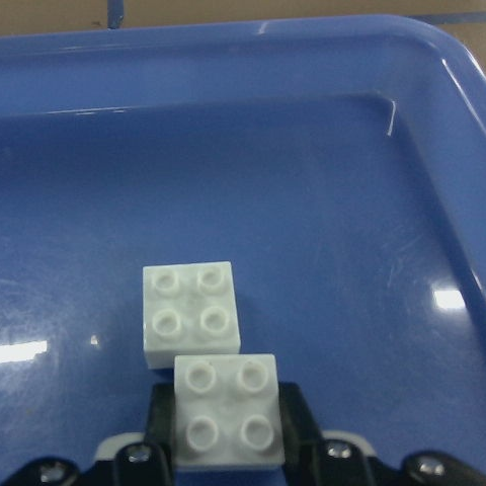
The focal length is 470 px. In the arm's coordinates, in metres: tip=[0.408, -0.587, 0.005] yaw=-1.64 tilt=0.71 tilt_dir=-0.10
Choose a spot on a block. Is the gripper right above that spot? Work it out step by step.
Block: pixel (189, 299)
Spot straight below the gripper: (225, 412)
Error right in the picture ≈ -0.011 m
Error up in the picture ≈ 0.032 m
Picture right, in the arm's axes = (cos(yaw), sin(yaw)) = (cos(-1.64), sin(-1.64)) = (-0.069, -0.998)
Picture up, in the arm's axes = (-sin(yaw), cos(yaw)) = (0.998, -0.069)
Move = error right × picture right + error up × picture up = -0.011 × (-0.069, -0.998) + 0.032 × (0.998, -0.069) = (0.033, 0.009) m
Target = tip + move = (0.408, -0.587) + (0.033, 0.009) = (0.441, -0.578) m
Length of the move = √(0.033² + 0.009²) = 0.034 m
Lined up (within 0.02 m)? 0.034 ≥ 0.02, so no
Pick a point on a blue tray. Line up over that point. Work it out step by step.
Blue tray: pixel (328, 156)
Spot straight below the gripper: (225, 412)
Error right in the picture ≈ 0.056 m
Error up in the picture ≈ 0.115 m
Picture right, in the arm's axes = (cos(yaw), sin(yaw)) = (cos(-1.64), sin(-1.64)) = (-0.069, -0.998)
Picture up, in the arm's axes = (-sin(yaw), cos(yaw)) = (0.998, -0.069)
Move = error right × picture right + error up × picture up = 0.056 × (-0.069, -0.998) + 0.115 × (0.998, -0.069) = (0.111, -0.064) m
Target = tip + move = (0.408, -0.587) + (0.111, -0.064) = (0.519, -0.651) m
Length of the move = √(0.111² + (-0.064)²) = 0.128 m
Lined up already (within 0.02 m)? 0.128 ≥ 0.02, so no
